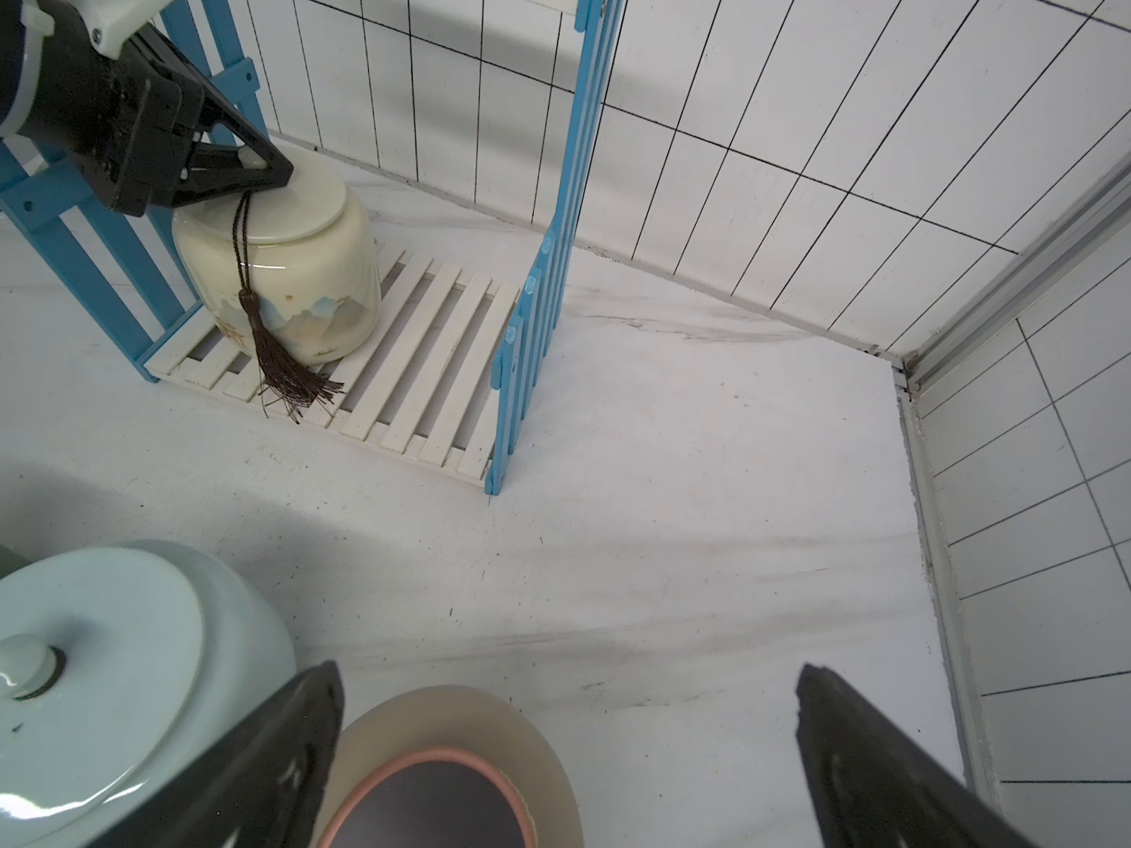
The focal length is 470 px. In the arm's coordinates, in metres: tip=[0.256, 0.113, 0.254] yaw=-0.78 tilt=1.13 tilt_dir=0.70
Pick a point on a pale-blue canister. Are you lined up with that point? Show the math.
Pale-blue canister: pixel (92, 661)
Where the gripper would land if it went straight down: (516, 756)
Offset right in the picture: about -0.162 m
Offset up in the picture: about 0.024 m
Picture right, in the arm's axes = (cos(yaw), sin(yaw)) = (cos(-0.78), sin(-0.78)) = (0.711, -0.703)
Picture up, in the arm's axes = (-sin(yaw), cos(yaw)) = (0.703, 0.711)
Move = offset right * picture right + offset up * picture up = -0.162 * (0.711, -0.703) + 0.024 * (0.703, 0.711) = (-0.098, 0.131) m
Target = tip + move = (0.256, 0.113) + (-0.098, 0.131) = (0.158, 0.244) m
Distance to move = sqrt((-0.098)^2 + 0.131^2) = 0.164 m
Lined up (within 0.02 m)? 0.164 >= 0.02, so no
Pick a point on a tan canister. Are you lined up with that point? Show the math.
Tan canister: pixel (423, 723)
Where the gripper would land if it went straight down: (516, 756)
Offset right in the picture: about -0.037 m
Offset up in the picture: about 0.009 m
Picture right, in the arm's axes = (cos(yaw), sin(yaw)) = (cos(-0.78), sin(-0.78)) = (0.711, -0.703)
Picture up, in the arm's axes = (-sin(yaw), cos(yaw)) = (0.703, 0.711)
Move = offset right * picture right + offset up * picture up = -0.037 * (0.711, -0.703) + 0.009 * (0.703, 0.711) = (-0.020, 0.032) m
Target = tip + move = (0.256, 0.113) + (-0.020, 0.032) = (0.236, 0.145) m
Distance to move = sqrt((-0.020)^2 + 0.032^2) = 0.038 m
Lined up (within 0.02 m)? 0.038 >= 0.02, so no
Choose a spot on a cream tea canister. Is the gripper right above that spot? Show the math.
Cream tea canister: pixel (290, 263)
Where the gripper would land if it went straight down: (516, 756)
Offset right in the picture: about -0.163 m
Offset up in the picture: about 0.243 m
Picture right, in the arm's axes = (cos(yaw), sin(yaw)) = (cos(-0.78), sin(-0.78)) = (0.711, -0.703)
Picture up, in the arm's axes = (-sin(yaw), cos(yaw)) = (0.703, 0.711)
Move = offset right * picture right + offset up * picture up = -0.163 * (0.711, -0.703) + 0.243 * (0.703, 0.711) = (0.055, 0.287) m
Target = tip + move = (0.256, 0.113) + (0.055, 0.287) = (0.311, 0.400) m
Distance to move = sqrt(0.055^2 + 0.287^2) = 0.292 m
Lined up (within 0.02 m)? 0.292 >= 0.02, so no
